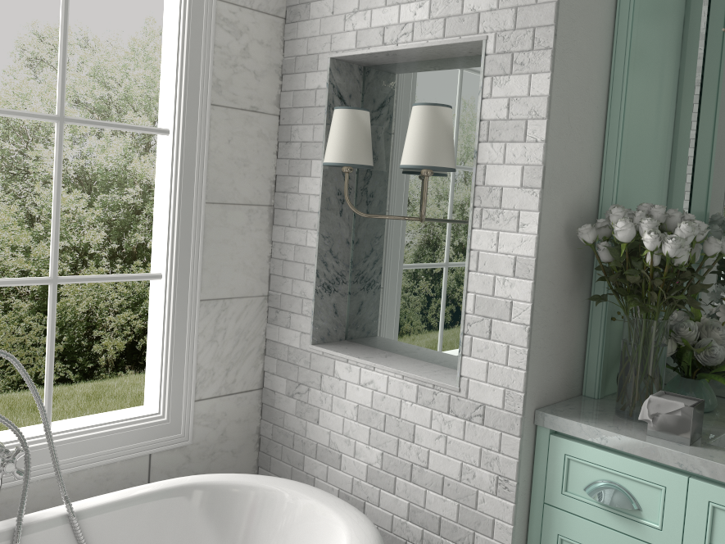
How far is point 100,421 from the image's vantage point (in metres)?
2.54

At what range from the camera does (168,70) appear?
2579 mm

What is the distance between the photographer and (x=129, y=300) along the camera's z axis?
8.14m

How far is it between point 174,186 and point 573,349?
1481mm

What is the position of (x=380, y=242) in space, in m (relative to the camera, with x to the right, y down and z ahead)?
(0.07, -0.11, 2.78)

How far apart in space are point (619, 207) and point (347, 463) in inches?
52.0

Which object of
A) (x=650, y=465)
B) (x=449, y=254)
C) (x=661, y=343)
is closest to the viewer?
(x=650, y=465)

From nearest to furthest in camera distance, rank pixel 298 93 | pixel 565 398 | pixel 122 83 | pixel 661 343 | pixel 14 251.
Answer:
pixel 661 343 < pixel 565 398 < pixel 298 93 < pixel 14 251 < pixel 122 83

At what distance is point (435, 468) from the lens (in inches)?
94.2

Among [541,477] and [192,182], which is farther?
[192,182]

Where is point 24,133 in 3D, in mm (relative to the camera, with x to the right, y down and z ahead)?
(-3314, -1356, 7080)

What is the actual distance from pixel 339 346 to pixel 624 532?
47.2 inches

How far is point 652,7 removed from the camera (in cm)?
235

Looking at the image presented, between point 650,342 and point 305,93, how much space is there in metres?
1.53

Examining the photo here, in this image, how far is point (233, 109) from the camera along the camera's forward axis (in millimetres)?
2731

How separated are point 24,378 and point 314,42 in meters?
1.55

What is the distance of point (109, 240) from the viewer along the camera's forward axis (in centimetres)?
786

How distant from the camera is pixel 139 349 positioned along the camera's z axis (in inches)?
327

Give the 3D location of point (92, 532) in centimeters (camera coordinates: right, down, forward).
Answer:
(-81, 78, 222)

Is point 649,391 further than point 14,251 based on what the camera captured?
No

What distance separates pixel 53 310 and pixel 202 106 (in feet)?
2.88

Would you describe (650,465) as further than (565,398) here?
No

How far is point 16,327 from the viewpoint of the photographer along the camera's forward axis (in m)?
7.28
